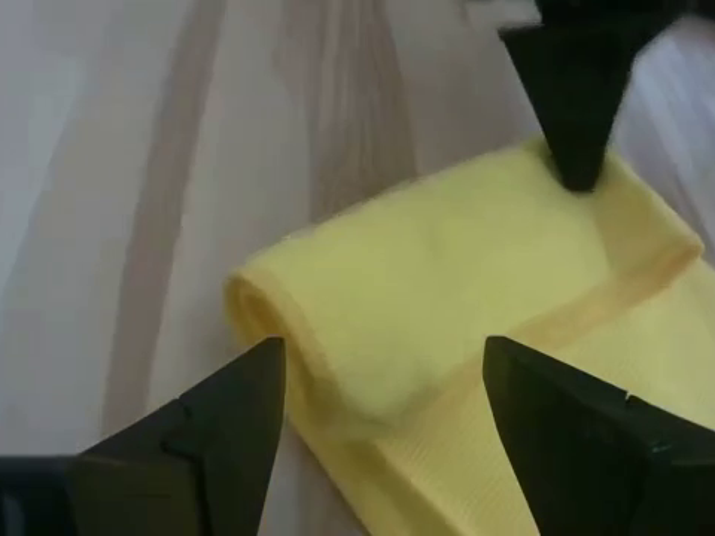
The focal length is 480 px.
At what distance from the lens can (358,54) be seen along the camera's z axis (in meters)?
0.24

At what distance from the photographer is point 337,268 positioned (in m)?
0.14

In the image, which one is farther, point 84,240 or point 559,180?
point 559,180

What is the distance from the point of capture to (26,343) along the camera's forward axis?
12.8 centimetres

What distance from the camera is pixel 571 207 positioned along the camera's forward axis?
0.668 ft

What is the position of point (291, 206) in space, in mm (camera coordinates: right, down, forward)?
(-25, -23, 179)

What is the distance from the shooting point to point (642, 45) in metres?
0.17

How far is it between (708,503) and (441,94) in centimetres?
22.1

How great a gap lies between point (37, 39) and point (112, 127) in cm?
5.0

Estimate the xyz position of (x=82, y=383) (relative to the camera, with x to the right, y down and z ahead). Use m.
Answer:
(-0.075, 0.032, 0.128)

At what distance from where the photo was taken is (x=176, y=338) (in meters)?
0.14

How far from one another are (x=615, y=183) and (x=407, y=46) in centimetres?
12.3

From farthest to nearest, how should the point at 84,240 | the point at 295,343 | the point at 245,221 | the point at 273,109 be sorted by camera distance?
the point at 273,109
the point at 245,221
the point at 84,240
the point at 295,343

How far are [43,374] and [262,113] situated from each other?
12.5 centimetres

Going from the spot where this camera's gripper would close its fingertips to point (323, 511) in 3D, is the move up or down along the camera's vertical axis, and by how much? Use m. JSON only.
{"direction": "down", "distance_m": 0.049}

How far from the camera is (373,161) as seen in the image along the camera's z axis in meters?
0.20

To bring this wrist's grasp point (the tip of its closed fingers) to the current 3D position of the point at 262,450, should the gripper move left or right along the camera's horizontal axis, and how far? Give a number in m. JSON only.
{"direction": "left", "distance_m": 0.023}

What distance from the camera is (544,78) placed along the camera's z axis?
18.8 centimetres

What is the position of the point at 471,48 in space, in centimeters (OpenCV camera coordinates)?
(6.3, -12.3, 27.2)

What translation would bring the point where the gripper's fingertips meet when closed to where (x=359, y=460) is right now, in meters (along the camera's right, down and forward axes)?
(-0.005, 0.035, 0.026)

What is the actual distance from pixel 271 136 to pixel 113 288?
0.09 meters

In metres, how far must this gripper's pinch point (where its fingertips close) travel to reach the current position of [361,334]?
0.03

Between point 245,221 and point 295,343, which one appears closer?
point 295,343

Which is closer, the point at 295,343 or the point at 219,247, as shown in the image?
the point at 295,343

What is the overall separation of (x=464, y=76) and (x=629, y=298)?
0.450ft

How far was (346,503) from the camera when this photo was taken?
0.447ft

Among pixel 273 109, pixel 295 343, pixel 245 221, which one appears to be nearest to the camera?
pixel 295 343
